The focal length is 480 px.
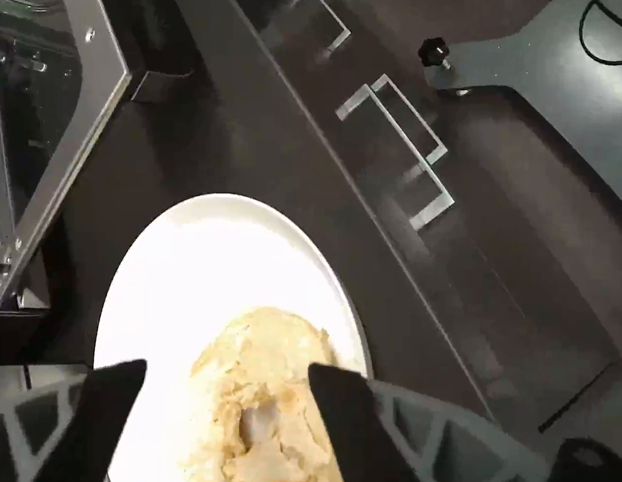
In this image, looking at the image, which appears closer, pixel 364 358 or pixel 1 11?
pixel 364 358

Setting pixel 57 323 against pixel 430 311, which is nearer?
pixel 430 311

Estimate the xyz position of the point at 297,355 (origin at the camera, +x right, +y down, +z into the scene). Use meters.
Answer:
(-0.004, 0.045, 0.191)

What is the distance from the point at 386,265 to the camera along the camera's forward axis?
195 millimetres

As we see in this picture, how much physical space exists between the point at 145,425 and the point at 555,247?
85.8 cm

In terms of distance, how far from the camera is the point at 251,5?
0.304 metres

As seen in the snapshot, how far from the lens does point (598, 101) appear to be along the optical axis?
84.9cm

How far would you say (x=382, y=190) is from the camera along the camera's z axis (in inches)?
9.16

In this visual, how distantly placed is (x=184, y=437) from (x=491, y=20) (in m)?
1.119

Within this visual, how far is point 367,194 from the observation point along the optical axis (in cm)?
21.2

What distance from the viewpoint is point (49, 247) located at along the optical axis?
1.228ft

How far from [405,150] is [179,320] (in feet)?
0.575

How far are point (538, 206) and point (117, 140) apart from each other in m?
0.830

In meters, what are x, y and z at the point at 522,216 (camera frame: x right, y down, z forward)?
(0.397, -0.046, 0.933)

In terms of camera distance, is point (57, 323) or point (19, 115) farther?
point (19, 115)

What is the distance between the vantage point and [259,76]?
250 mm

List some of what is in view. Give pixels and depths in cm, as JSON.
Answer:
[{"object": "white plate", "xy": [207, 262], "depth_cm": 24.3}]

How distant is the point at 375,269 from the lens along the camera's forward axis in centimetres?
19.8
